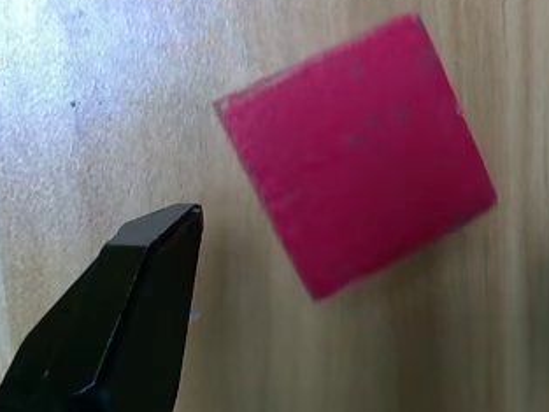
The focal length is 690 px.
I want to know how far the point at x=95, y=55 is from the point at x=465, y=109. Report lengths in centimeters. Around 8.4 cm.
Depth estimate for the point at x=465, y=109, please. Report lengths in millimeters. The camera is 160 mm from the point at x=465, y=109.
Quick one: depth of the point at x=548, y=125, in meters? Close to 0.162 m.
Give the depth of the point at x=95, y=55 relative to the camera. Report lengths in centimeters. Roughly 15.0 cm from the viewpoint.
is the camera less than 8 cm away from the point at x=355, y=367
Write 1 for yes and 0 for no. 0
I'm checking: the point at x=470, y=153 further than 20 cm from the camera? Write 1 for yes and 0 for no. 0
